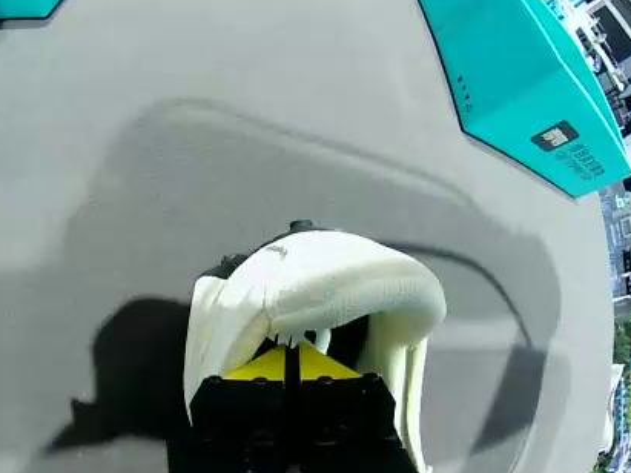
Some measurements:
Query: I want to know how far point (57, 86) is from the camera.
Result: 14.9 cm.
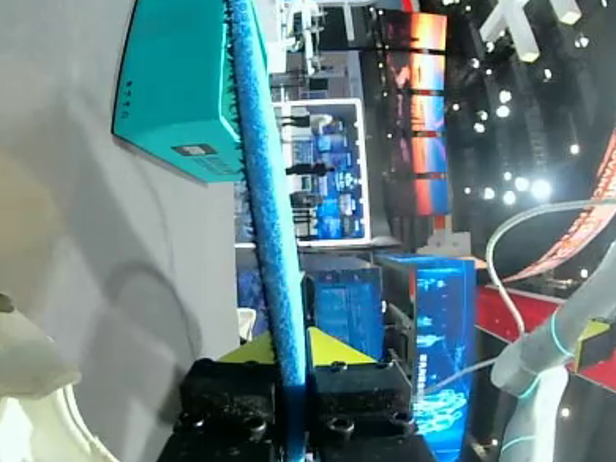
Query: I want to know how far point (482, 90) is from the camera.
Result: 563.6 cm.
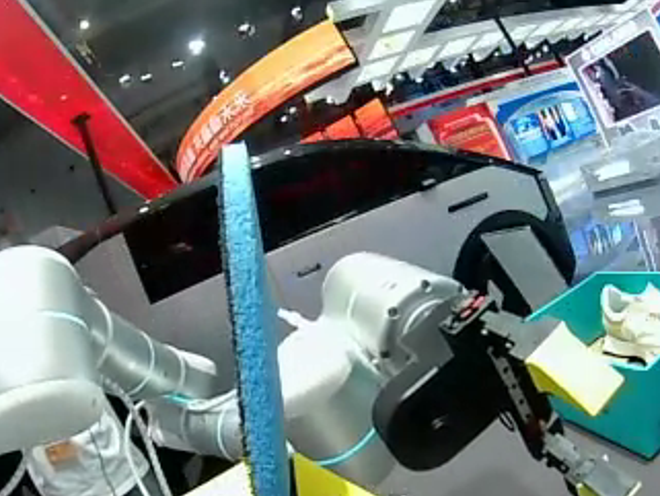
Query: I want to know how far point (136, 15) is from the camera.
Result: 507.8 cm.
